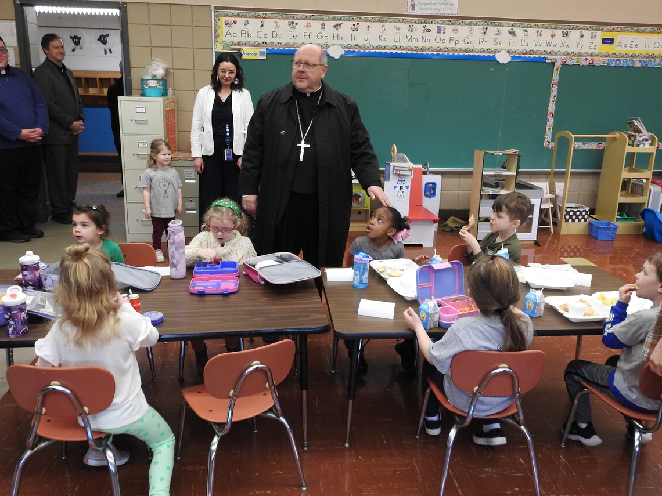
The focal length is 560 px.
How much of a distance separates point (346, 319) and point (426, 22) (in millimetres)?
4611

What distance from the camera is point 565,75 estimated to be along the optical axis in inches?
245

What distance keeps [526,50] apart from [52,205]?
5.40 m

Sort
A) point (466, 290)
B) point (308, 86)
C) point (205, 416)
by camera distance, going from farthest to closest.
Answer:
point (308, 86) → point (466, 290) → point (205, 416)

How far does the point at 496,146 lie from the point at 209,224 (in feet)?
14.2

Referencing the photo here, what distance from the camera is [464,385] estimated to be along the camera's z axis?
208cm

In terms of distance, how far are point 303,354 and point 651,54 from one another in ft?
19.6

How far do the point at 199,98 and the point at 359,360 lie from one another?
2.88 m

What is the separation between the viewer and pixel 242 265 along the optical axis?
9.52 feet

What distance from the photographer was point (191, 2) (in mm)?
5590

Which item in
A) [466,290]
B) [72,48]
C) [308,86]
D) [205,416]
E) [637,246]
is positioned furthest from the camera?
[72,48]

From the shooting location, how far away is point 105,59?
979 cm

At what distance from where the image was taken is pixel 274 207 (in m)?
3.34

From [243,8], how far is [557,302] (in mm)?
4545

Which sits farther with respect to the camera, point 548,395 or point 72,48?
point 72,48

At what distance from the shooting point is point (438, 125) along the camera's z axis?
6244mm

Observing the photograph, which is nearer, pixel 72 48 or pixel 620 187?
pixel 620 187

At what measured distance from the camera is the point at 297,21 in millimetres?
5737

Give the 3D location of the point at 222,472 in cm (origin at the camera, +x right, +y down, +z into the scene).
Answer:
(-46, 94, 234)

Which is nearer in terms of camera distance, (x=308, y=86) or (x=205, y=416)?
(x=205, y=416)

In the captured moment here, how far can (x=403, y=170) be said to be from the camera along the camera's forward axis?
554 centimetres

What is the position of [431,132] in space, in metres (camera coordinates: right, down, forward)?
(1.11, -1.28, 6.25)

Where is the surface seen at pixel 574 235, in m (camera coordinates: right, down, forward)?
(2.70, -0.14, 6.27)
